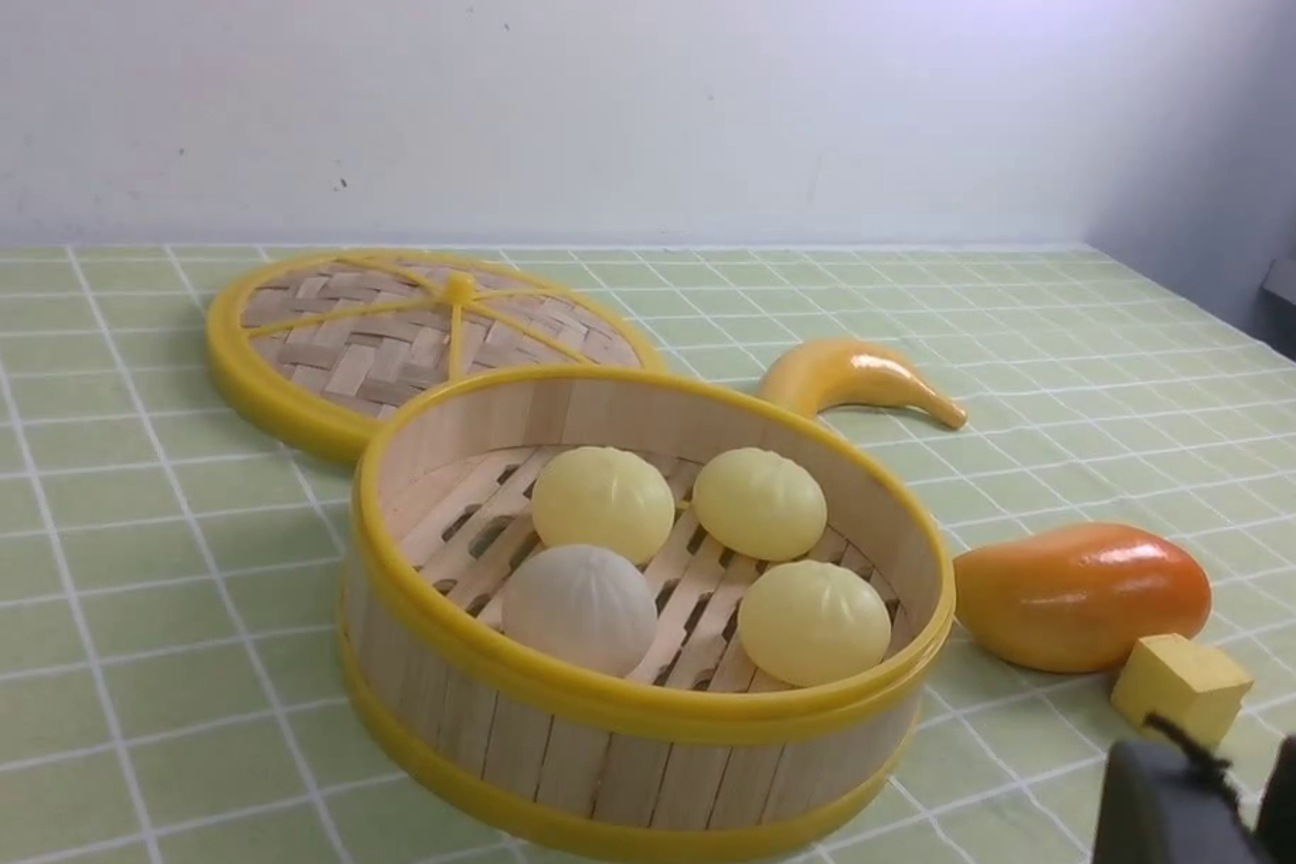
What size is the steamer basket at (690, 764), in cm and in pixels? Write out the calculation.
Actual size ≈ 19.7 cm
Edges: (344, 582), (936, 651)
Size in the image = √((936 − 344)² + (651 − 582)²) = 596 px
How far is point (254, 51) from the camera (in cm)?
66.8
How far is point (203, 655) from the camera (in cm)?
43.3
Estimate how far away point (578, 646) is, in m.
0.402
